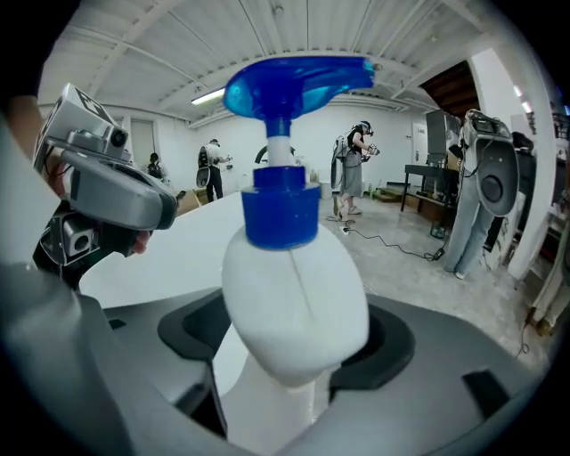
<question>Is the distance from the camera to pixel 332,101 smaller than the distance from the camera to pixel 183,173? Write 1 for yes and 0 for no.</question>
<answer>1</answer>
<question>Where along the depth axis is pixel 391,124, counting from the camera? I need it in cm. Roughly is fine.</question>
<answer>275cm.</answer>
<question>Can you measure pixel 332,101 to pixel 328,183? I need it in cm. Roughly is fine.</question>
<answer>Estimated: 227cm.</answer>
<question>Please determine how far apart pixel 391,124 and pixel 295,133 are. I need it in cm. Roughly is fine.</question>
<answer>Best guess: 289cm.</answer>
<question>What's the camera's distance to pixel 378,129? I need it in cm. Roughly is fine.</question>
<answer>Maybe 290cm.</answer>
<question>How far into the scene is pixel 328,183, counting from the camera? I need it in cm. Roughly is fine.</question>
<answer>322cm.</answer>
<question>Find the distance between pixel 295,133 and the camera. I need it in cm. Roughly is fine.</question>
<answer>Estimated at 334cm.</answer>
